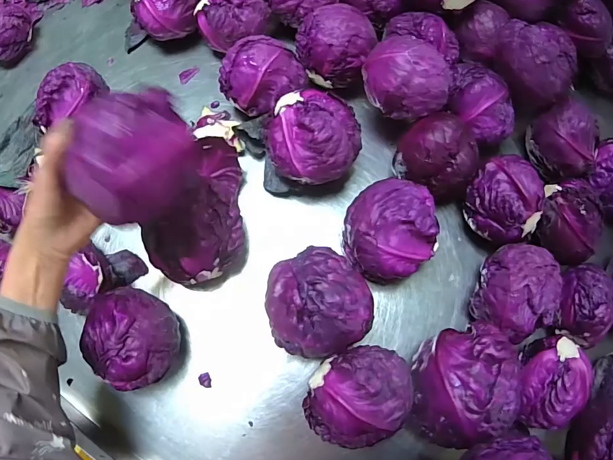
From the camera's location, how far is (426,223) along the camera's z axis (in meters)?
0.385

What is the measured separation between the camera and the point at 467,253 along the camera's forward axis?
481mm

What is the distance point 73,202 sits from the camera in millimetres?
283

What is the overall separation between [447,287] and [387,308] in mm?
80

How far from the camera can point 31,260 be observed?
0.264 metres

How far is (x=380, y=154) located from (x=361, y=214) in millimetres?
137

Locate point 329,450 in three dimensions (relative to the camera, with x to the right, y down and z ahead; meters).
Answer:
(0.034, 0.248, 0.403)

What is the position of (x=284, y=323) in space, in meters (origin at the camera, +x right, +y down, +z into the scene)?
(-0.019, 0.086, 0.362)

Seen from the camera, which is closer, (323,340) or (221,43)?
(323,340)

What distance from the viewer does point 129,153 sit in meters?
0.241

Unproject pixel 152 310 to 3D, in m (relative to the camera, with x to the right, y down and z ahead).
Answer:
(-0.152, 0.081, 0.370)

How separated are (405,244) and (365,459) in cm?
24.5

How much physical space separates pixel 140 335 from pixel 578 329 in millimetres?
478

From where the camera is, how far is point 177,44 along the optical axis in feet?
1.807

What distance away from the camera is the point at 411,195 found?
40.0cm

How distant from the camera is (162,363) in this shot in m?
0.359

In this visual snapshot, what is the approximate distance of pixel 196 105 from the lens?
1.705 ft

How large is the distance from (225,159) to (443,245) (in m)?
0.288

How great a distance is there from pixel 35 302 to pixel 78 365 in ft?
0.673
